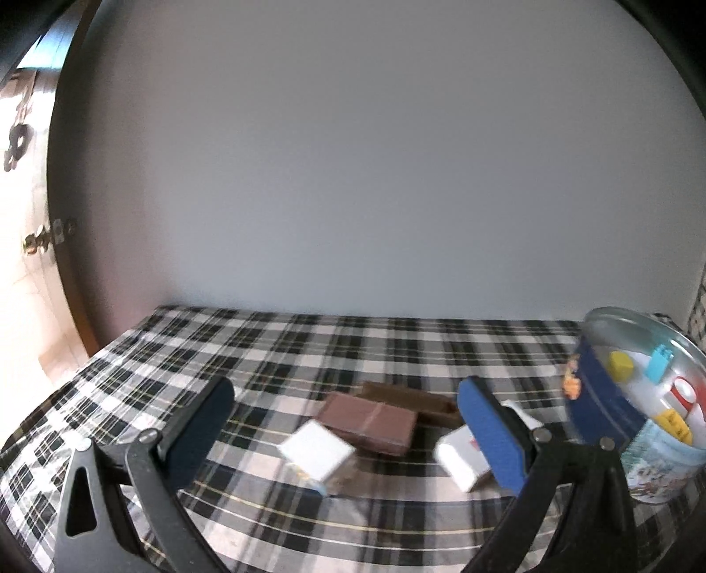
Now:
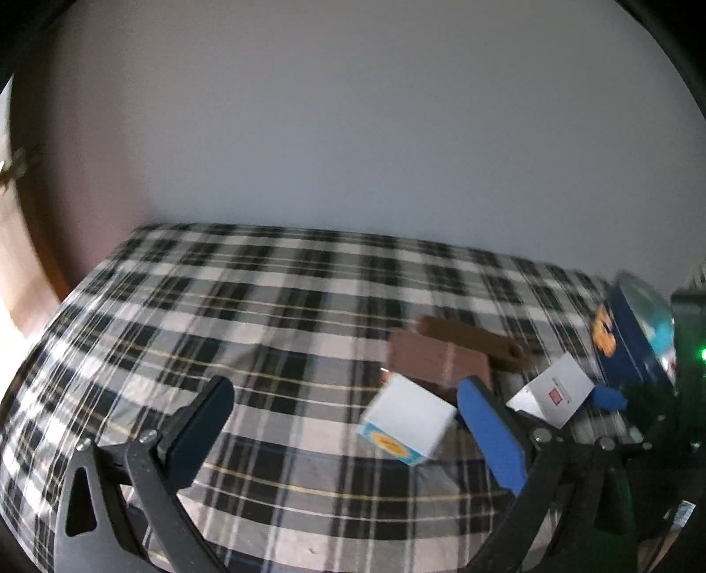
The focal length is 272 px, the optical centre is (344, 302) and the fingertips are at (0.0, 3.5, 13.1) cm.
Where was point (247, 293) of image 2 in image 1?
[234, 364]
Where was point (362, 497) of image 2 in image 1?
[280, 512]
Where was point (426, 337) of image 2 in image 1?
[359, 399]
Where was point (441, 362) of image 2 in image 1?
[364, 416]
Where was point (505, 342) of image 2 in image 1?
[443, 400]
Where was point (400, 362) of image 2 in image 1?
[327, 416]
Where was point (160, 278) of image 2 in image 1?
[172, 348]
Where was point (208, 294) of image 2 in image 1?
[205, 363]
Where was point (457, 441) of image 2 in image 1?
[372, 482]
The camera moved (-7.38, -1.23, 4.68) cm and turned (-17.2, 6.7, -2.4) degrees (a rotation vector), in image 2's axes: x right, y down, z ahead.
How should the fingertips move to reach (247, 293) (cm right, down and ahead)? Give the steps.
In image 1: (234, 364)
Lens distortion: too large to triangulate
Depth by eye ≈ 23.4 cm
Right of the camera ≈ -8.8 cm
Down from the camera ≈ -0.8 cm
From the fingertips = (right, down, depth) − fingertips = (-8.8, -0.8, 23.4) − (0.0, 3.5, 13.1) = (-8.8, -4.3, 10.3) cm
If I closed now, would that point be between the fingertips? no
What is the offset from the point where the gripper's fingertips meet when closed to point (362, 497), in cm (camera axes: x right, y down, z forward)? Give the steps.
In image 1: (280, 512)
Lens distortion: too large to triangulate
Depth by eye ≈ 11.6 cm
Right of the camera ≈ 0.9 cm
Down from the camera ≈ 10.3 cm
From the fingertips = (right, down, depth) − fingertips = (0.9, 10.3, 11.6) − (0.0, 3.5, 13.1) = (0.9, 6.8, -1.5) cm
If I closed now, would that point be between the fingertips? no
